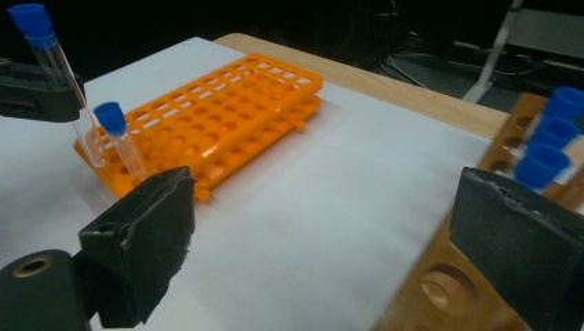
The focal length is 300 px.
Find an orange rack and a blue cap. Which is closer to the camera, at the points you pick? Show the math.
Orange rack: at (203, 128), depth ≈ 29.1 cm
Blue cap: at (108, 113), depth ≈ 19.2 cm
Depths: 19.2 < 29.1
Closer to the camera: blue cap
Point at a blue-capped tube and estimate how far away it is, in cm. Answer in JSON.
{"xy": [29, 15], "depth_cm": 15.6}
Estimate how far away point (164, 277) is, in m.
0.072
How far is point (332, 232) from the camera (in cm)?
25.2
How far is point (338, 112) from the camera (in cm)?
37.8
